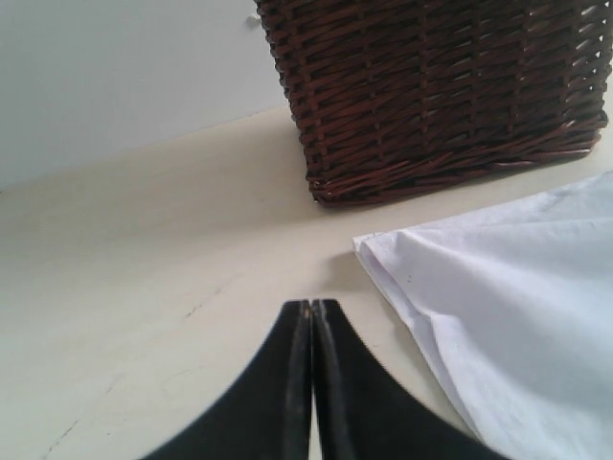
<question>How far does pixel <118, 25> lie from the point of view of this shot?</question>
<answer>57.0 centimeters from the camera.</answer>
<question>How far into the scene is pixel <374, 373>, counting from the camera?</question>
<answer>Around 8.2 centimeters.</answer>
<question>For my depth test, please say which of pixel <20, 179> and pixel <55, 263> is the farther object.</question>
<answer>Probably pixel <20, 179>.</answer>
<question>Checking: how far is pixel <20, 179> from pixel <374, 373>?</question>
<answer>The distance is about 68.3 centimeters.</answer>
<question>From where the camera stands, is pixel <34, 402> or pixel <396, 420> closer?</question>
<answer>That would be pixel <396, 420>.</answer>
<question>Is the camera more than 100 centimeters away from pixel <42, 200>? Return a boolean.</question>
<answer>False</answer>
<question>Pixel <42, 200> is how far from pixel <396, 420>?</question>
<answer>The distance is about 61.7 centimeters.</answer>
